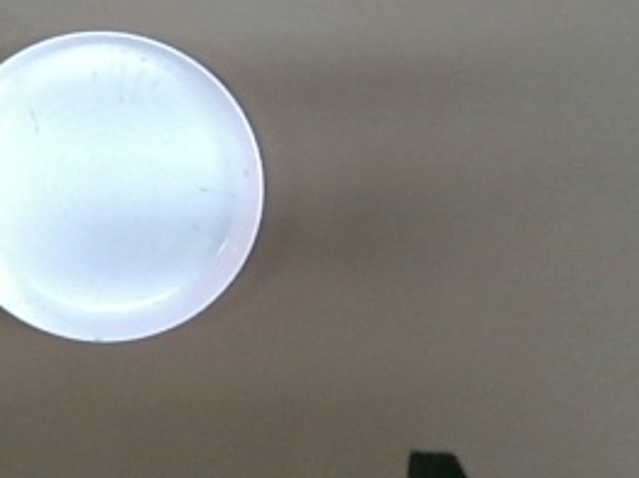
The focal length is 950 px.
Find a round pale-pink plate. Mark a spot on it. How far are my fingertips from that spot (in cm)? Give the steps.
Where the fingertips would meet: pixel (139, 474), depth ≈ 16.4 cm
Round pale-pink plate: pixel (104, 182), depth ≈ 55.9 cm
Forward = object depth − fingertip depth = 55.9 − 16.4 = 39.5 cm
Right of the fingertips ≈ -4.7 cm
Down from the fingertips ≈ -2.9 cm
Straight-line distance = √(forward² + right² + down²) = √(39.5² + (-4.7)² + (-2.9)²) = 39.9 cm
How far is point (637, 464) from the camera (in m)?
0.605
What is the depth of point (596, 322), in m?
0.585
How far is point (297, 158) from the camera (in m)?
0.561
